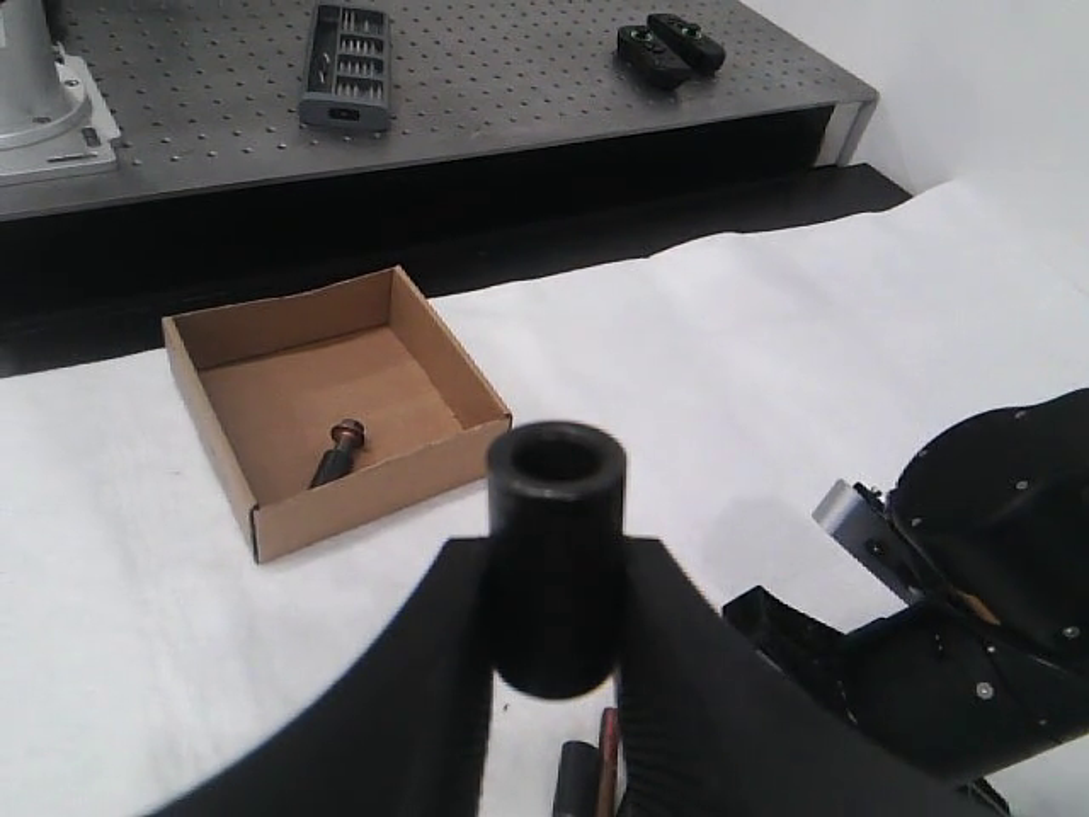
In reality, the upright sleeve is 1.7 centimeters wide.
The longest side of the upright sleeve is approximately 3.7 centimeters.
